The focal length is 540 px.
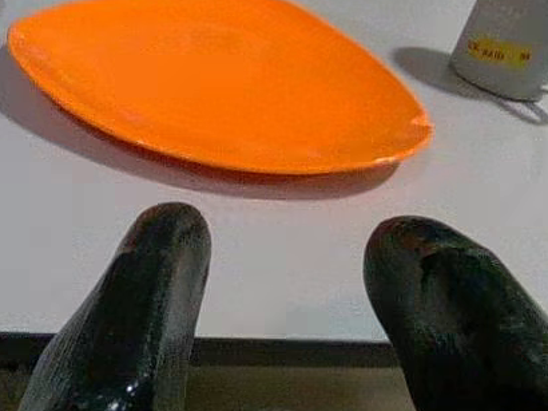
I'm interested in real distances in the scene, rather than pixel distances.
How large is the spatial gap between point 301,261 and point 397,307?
0.125 meters

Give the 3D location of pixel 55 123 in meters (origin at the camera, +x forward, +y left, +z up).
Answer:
(0.251, 0.104, 0.039)

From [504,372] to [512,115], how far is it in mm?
349

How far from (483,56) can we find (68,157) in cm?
30.2

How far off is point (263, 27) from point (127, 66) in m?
0.120

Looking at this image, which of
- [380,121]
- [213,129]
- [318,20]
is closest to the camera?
[213,129]

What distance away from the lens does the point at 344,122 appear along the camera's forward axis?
0.304m

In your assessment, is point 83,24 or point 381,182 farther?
point 83,24

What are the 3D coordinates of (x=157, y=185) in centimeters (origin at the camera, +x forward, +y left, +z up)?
(23.2, 5.1, 0.8)

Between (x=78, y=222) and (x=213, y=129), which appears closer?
(x=78, y=222)

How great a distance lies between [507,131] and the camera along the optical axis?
1.165 ft

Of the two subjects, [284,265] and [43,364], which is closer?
[43,364]

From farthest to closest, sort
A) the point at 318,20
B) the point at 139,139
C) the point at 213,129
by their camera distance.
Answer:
the point at 318,20, the point at 213,129, the point at 139,139

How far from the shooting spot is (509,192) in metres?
0.296

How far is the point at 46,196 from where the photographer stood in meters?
0.212

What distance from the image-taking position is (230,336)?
0.587 feet

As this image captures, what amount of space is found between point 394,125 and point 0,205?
0.668 ft

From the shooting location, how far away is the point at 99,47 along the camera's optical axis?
0.310 meters

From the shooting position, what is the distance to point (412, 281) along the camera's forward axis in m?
0.085

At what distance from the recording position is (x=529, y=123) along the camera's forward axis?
1.218ft

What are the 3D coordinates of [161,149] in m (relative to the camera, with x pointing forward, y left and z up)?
(0.231, 0.049, 0.024)

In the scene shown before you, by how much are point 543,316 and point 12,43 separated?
0.271 m

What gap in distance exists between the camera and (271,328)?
185 millimetres
